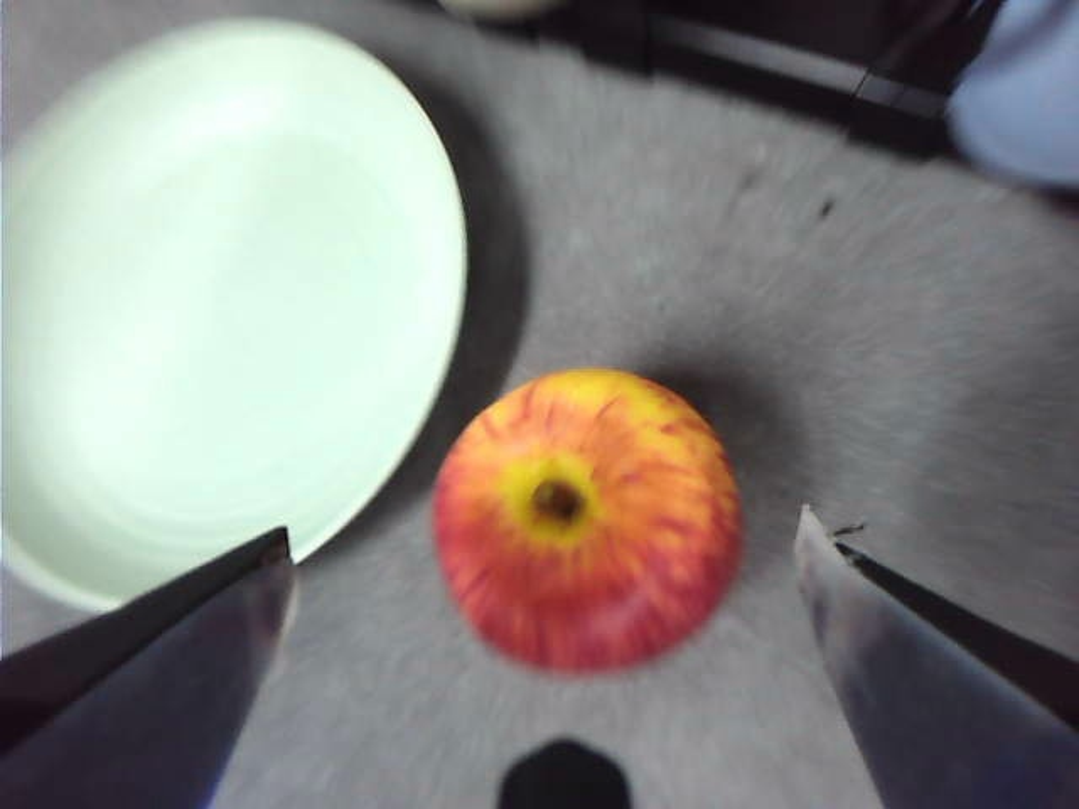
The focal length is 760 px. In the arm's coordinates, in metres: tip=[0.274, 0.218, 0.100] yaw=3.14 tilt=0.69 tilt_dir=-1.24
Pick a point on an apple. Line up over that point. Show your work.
Apple: pixel (587, 514)
Going straight down, the gripper lands at: (585, 560)
Gap right in the picture ~ 0.000 m
Gap up in the picture ~ 0.009 m
Picture right, in the arm's axes = (cos(yaw), sin(yaw)) = (cos(3.14), sin(3.14)) = (-1.000, 0.002)
Picture up, in the arm's axes = (-sin(yaw), cos(yaw)) = (-0.002, -1.000)
Move = gap right * picture right + gap up * picture up = 0.000 * (-1.000, 0.002) + 0.009 * (-0.002, -1.000) = (0.000, -0.009) m
Goal = tip + move = (0.274, 0.218) + (0.000, -0.009) = (0.274, 0.209) m
Distance to move = sqrt(0.000**2 + (-0.009)**2) = 0.009 m
Lined up already (within 0.02 m)? 0.009 < 0.02, so yes
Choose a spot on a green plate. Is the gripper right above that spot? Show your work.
Green plate: pixel (203, 287)
Going straight down, the gripper lands at: (585, 560)
Gap right in the picture ~ -0.150 m
Gap up in the picture ~ 0.100 m
Picture right, in the arm's axes = (cos(yaw), sin(yaw)) = (cos(3.14), sin(3.14)) = (-1.000, 0.002)
Picture up, in the arm's axes = (-sin(yaw), cos(yaw)) = (-0.002, -1.000)
Move = gap right * picture right + gap up * picture up = -0.150 * (-1.000, 0.002) + 0.100 * (-0.002, -1.000) = (0.150, -0.100) m
Goal = tip + move = (0.274, 0.218) + (0.150, -0.100) = (0.424, 0.118) m
Distance to move = sqrt(0.150**2 + (-0.100)**2) = 0.180 m
Lined up (within 0.02 m)? 0.180 >= 0.02, so no
